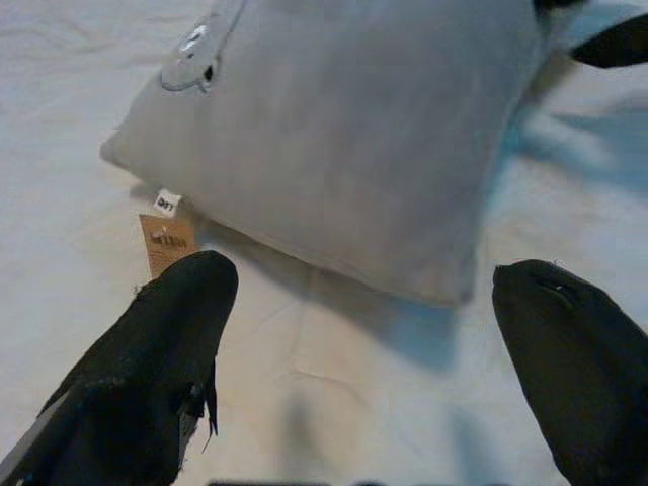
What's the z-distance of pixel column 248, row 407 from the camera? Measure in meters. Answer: Around 0.223 meters.
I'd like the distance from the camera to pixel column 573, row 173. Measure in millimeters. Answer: Depth: 294 millimeters.
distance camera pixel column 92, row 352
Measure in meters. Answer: Close to 0.064 meters.
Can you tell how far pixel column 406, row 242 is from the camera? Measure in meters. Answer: About 0.180 meters from the camera.
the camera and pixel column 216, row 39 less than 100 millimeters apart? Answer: No.
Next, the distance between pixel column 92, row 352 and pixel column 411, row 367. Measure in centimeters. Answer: Straight line: 19.0 centimeters.
